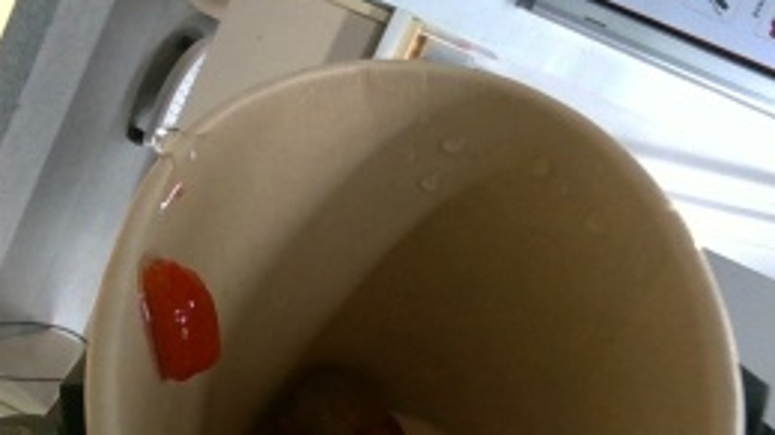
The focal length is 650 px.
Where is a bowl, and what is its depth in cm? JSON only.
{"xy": [427, 236], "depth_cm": 13.0}
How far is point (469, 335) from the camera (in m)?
0.141
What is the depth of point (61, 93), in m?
1.543
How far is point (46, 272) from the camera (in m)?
1.854
